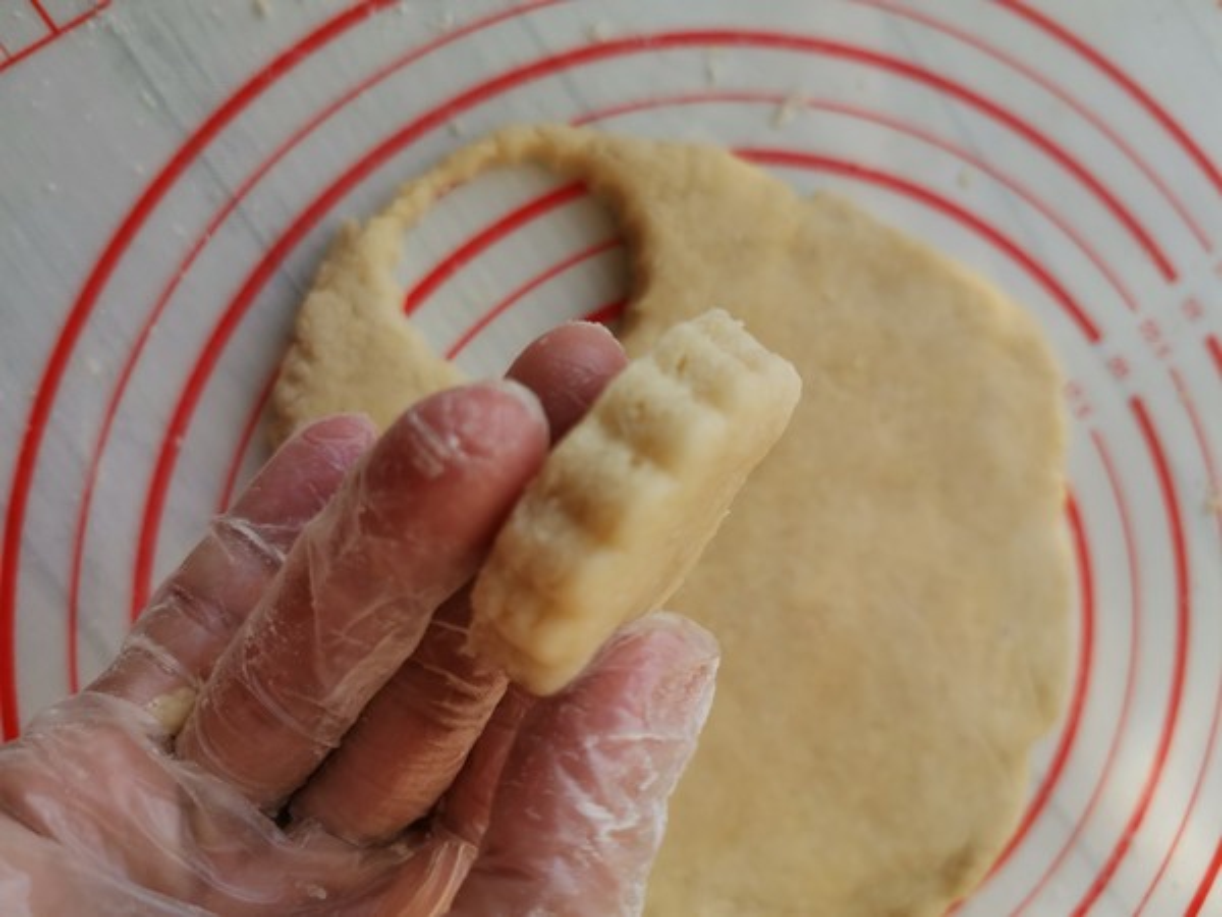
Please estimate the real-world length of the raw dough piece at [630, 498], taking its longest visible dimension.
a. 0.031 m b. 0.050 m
b
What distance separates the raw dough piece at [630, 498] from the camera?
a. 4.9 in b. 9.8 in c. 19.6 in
b
